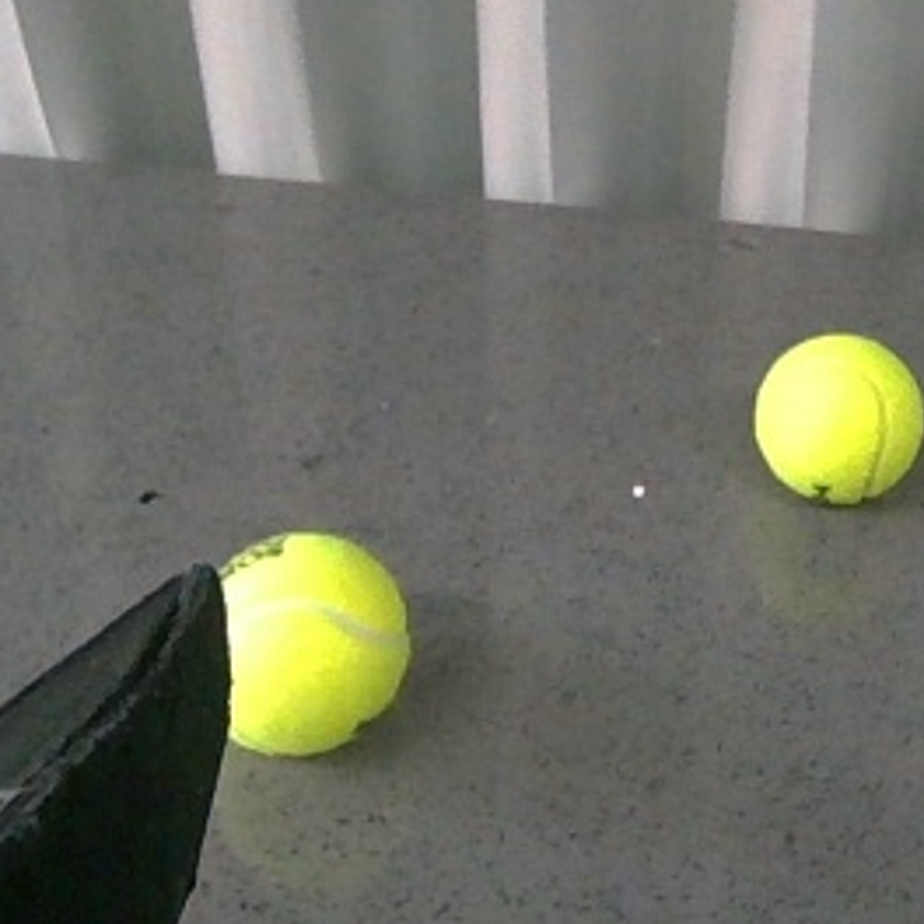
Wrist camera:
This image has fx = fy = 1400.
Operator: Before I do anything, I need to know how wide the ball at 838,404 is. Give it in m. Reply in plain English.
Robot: For the ball at 838,404, the width is 0.065 meters.
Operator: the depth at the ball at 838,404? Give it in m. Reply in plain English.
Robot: In camera coordinates, the ball at 838,404 has a depth of 0.529 meters.
